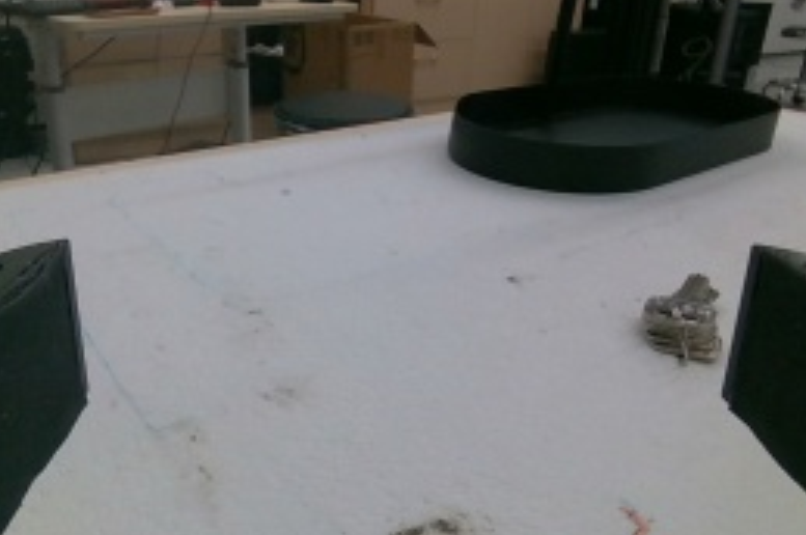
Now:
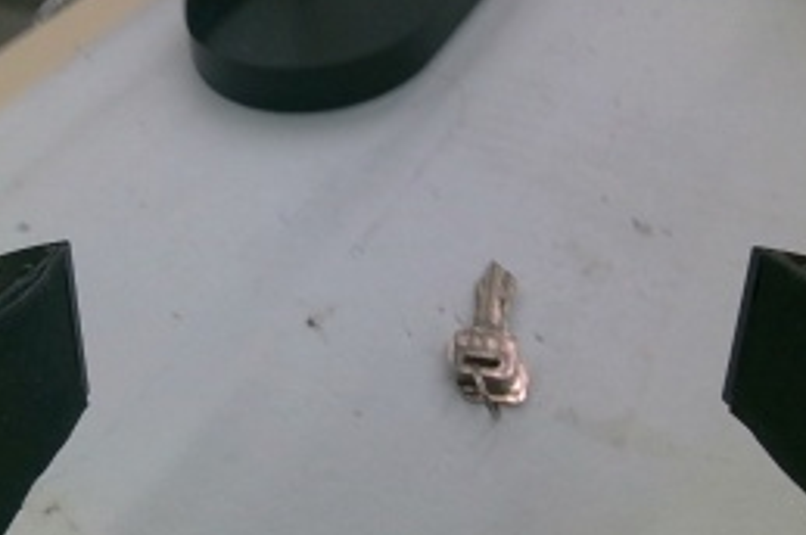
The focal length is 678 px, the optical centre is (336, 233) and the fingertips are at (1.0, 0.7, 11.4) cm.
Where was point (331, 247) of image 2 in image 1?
[540, 250]
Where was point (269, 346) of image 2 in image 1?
[470, 282]
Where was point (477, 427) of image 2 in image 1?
[663, 366]
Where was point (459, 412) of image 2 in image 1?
[645, 352]
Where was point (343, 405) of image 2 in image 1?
[531, 325]
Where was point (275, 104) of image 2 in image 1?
[508, 177]
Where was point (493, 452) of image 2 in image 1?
[675, 383]
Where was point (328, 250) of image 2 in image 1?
[536, 250]
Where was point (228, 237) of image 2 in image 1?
[450, 228]
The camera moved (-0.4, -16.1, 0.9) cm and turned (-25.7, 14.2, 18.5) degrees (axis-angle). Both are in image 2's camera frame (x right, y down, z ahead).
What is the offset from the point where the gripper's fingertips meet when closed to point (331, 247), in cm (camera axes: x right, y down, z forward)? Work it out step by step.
In image 1: (540, 250)
Lens distortion: small
Corrected for the turn = (540, 250) rotated by (25.7, -14.2, -18.5) degrees = (321, -108)
Shift in y = -108 - 247 = -355 px
Pixels from centre = -108 - 233 = -341 px
Depth = (focal length · move down - pixels from centre · move ahead) / shift = (678 · (-16.1) - (-341) · 0.9) / (-355) = (-10915.8 - (-306.9)) / (-355) = -10608.9 / (-355) = 29.9 cm
Right of the camera = (x - centre x) · depth / focal length = (331 - 336) · 29.9 / 678 = -0.2 cm
Down from the camera = (y - centre y) · depth / focal length = (247 - 233) · 29.9 / 678 = 0.6 cm
Offset = (right, down, depth) - fingertips = (-0.2, 0.6, 29.9) - (1.0, 0.7, 11.4) = (-1.2, -0.1, 18.5) cm
Between the fingers? no
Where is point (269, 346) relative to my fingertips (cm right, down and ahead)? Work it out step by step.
In image 1: (470, 282)
Lens distortion: small
Corrected for the turn = (470, 282) rotated by (25.7, -14.2, -18.5) degrees = (261, -50)
Shift in y = -50 - 346 = -396 px
Pixels from centre = -50 - 233 = -283 px
Depth = (focal length · move down - pixels from centre · move ahead) / shift = (678 · (-16.1) - (-283) · 0.9) / (-396) = (-10915.8 - (-254.7)) / (-396) = -10661.1 / (-396) = 26.9 cm
Right of the camera = (x - centre x) · depth / focal length = (269 - 336) · 26.9 / 678 = -2.7 cm
Down from the camera = (y - centre y) · depth / focal length = (346 - 233) · 26.9 / 678 = 4.5 cm
Offset = (right, down, depth) - fingertips = (-2.7, 4.5, 26.9) - (1.0, 0.7, 11.4) = (-3.7, 3.8, 15.5) cm
Between the fingers? no
